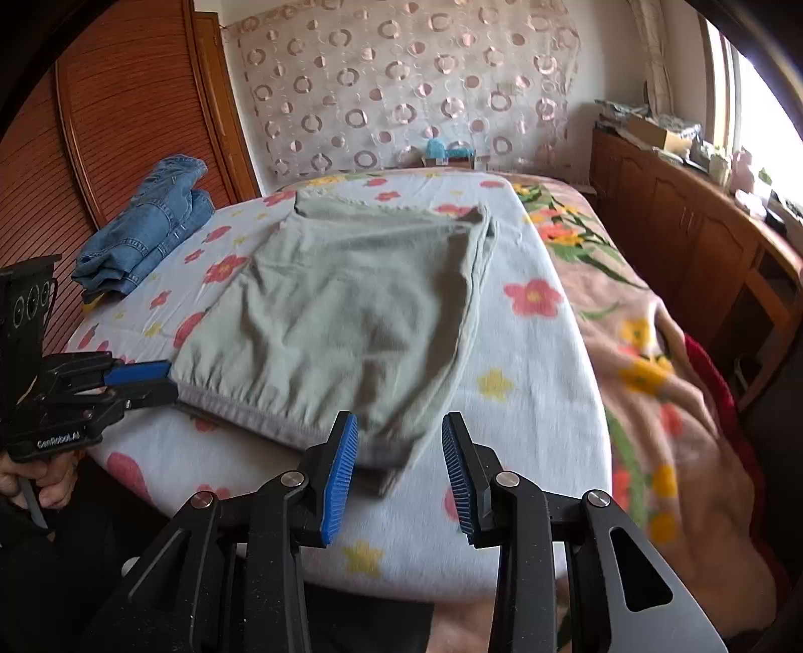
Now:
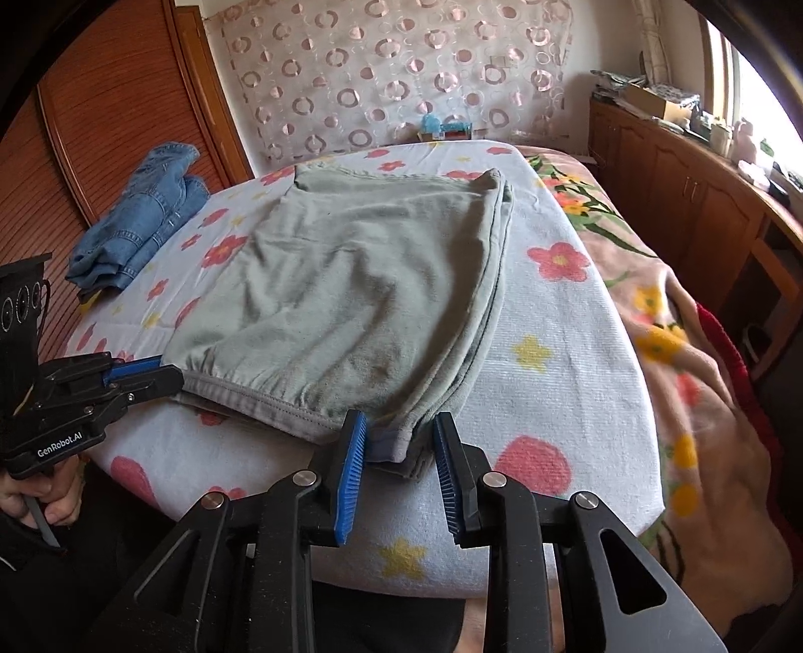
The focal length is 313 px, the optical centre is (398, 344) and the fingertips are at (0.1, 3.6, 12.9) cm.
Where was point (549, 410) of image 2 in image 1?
[505, 437]
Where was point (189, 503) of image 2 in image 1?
[181, 501]
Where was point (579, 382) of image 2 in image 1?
[537, 413]
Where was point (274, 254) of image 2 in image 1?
[271, 278]
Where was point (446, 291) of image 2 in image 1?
[429, 321]
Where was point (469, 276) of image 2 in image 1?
[451, 308]
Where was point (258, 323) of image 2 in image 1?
[255, 342]
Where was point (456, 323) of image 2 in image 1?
[440, 350]
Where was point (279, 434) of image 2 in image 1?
[267, 442]
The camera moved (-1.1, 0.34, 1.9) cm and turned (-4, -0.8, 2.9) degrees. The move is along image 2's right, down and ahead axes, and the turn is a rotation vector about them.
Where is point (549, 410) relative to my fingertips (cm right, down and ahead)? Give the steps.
In image 1: (505, 437)
Lens distortion: too large to triangulate
Depth by eye ≈ 12.8 cm
Right of the camera ≈ 6.9 cm
Down from the camera ≈ 3.0 cm
Offset = (right, down, depth) − fingertips = (6.9, 3.0, 12.8) − (0.1, 3.6, 12.9) = (6.8, -0.6, -0.1) cm
Between the fingers? no
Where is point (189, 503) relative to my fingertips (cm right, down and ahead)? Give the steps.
In image 1: (181, 501)
Lens distortion: too large to triangulate
Depth by eye ≈ 12.5 cm
Right of the camera ≈ -11.3 cm
Down from the camera ≈ 8.6 cm
Offset = (right, down, depth) − fingertips = (-11.3, 8.6, 12.5) − (0.1, 3.6, 12.9) = (-11.4, 5.0, -0.4) cm
Between the fingers? no
